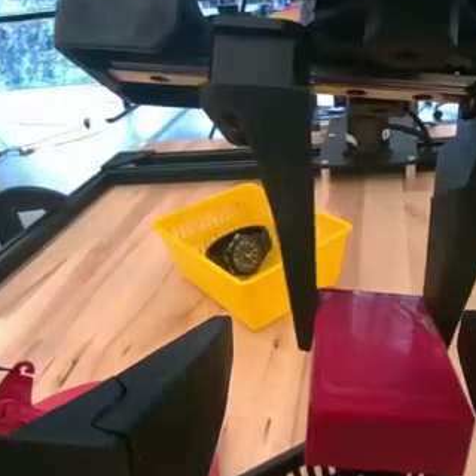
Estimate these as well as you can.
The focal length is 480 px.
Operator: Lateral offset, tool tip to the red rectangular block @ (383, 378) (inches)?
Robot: Right by 0.3 inches.
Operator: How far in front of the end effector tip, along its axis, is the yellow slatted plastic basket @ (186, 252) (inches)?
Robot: 11.0 inches.
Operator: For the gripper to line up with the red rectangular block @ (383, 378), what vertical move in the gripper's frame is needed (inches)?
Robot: Down by 0.4 inches.
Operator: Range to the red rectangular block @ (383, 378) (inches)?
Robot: 4.3 inches.
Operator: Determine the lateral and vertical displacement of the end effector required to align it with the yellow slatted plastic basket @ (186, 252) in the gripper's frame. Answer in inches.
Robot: Left by 4.4 inches and down by 3.3 inches.
